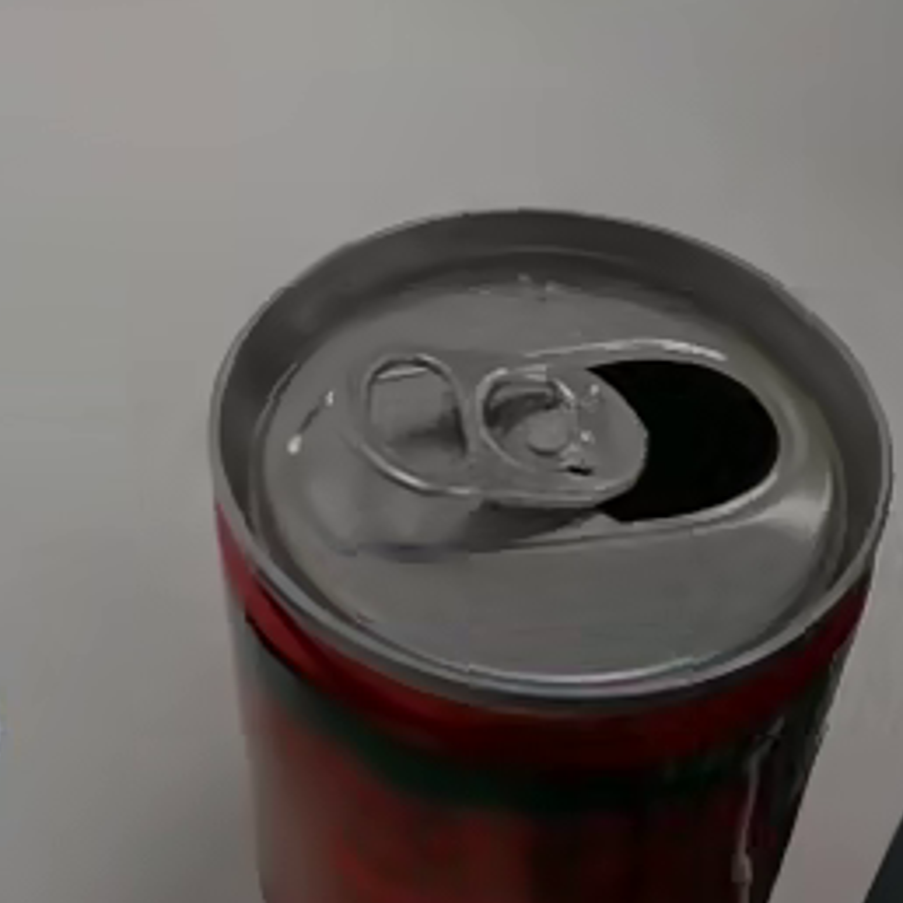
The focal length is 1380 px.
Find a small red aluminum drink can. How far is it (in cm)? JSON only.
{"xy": [554, 705], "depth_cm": 9.2}
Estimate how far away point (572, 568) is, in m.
0.099
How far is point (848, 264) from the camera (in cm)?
29.2
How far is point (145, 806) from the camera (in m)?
0.188
